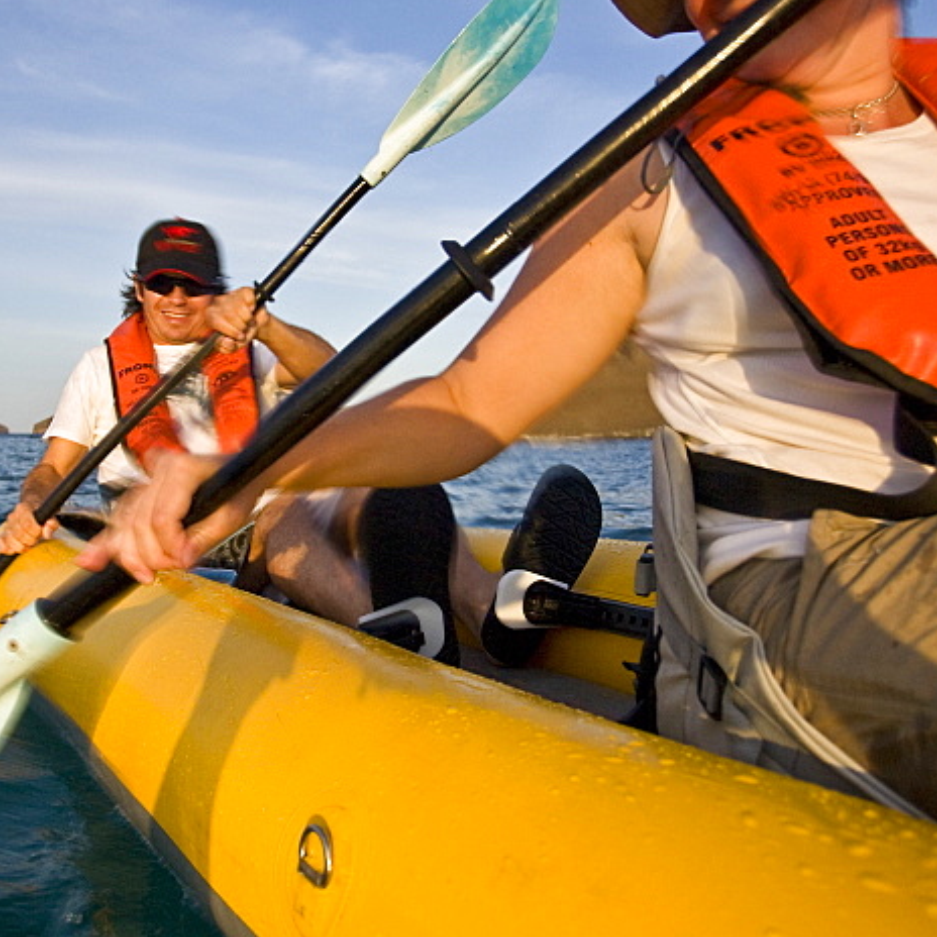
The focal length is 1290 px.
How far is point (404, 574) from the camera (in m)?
1.979
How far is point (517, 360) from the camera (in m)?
1.189
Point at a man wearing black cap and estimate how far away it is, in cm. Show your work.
Location: (223, 423)
Edge pixels: (110, 334), (453, 641)
Apparent span = sqrt((453 - 110)**2 + (641 - 334)**2) = 460 px
Actual span ~ 104.4 cm
Depth = focal length * actual span / apparent span = 1290 * 104.4 / 460 = 292.8 cm
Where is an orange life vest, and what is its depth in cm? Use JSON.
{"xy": [925, 301], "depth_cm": 97.8}
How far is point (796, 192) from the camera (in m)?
1.043
